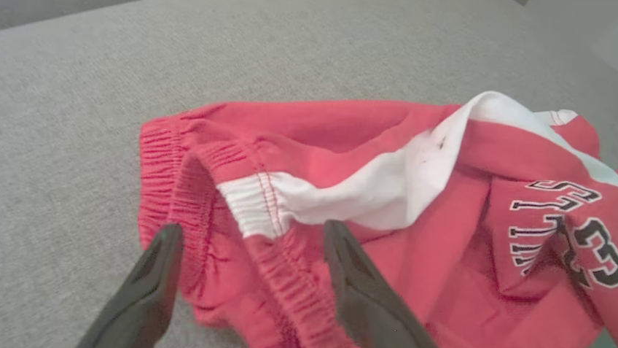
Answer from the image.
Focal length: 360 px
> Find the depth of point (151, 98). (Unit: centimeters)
about 21.3 centimeters
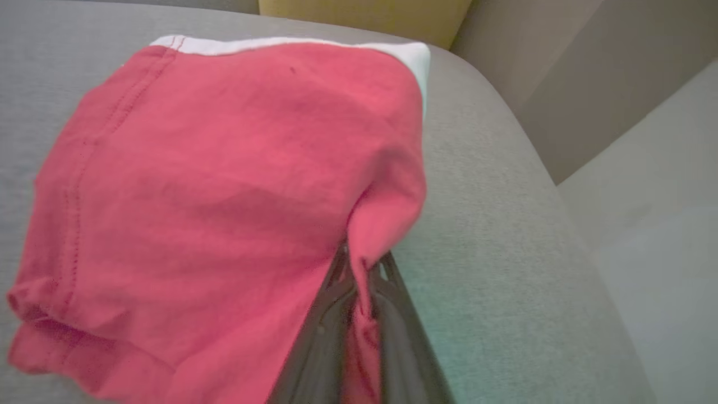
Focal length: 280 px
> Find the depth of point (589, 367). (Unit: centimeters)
about 15.6 centimeters
